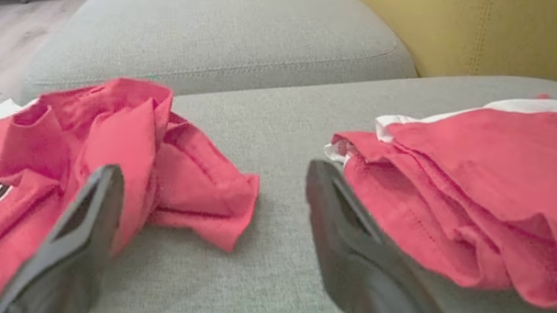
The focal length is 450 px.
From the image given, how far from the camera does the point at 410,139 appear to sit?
27.3 centimetres

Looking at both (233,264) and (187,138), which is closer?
(233,264)

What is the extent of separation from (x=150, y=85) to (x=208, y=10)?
475 mm

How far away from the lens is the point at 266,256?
23.4cm

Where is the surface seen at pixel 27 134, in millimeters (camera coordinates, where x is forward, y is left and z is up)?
(226, 134, 12)

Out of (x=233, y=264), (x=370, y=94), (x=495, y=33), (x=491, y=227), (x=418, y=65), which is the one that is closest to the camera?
(x=491, y=227)

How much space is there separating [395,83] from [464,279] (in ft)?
0.937

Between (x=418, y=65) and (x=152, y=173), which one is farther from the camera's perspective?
(x=418, y=65)

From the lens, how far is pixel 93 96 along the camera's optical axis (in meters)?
0.263

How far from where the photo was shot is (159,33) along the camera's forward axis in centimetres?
63.2

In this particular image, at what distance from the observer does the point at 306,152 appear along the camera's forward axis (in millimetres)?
319

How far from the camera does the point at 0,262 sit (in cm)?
17.5

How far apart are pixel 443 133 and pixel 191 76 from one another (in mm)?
386

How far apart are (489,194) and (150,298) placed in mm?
161

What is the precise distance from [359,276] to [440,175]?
167 mm

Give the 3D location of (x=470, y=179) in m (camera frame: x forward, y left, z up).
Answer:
(0.227, -0.088, -0.011)

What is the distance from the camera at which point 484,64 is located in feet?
1.938

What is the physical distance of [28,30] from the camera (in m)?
1.904

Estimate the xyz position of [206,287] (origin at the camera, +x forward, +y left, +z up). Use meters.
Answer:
(0.216, 0.035, -0.063)

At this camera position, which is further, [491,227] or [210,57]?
[210,57]

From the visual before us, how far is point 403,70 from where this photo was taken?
64.4 cm

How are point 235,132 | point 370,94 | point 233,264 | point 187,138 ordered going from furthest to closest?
point 370,94, point 235,132, point 187,138, point 233,264

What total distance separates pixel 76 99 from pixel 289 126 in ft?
0.530
